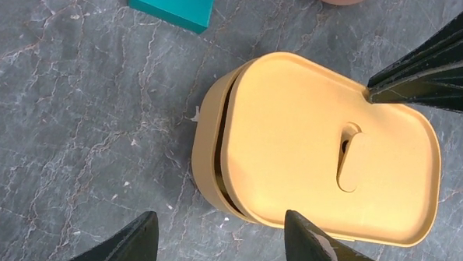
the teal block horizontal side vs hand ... left
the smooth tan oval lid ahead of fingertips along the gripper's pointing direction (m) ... 0.065
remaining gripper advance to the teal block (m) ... 0.133
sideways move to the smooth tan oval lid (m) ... right 0.069
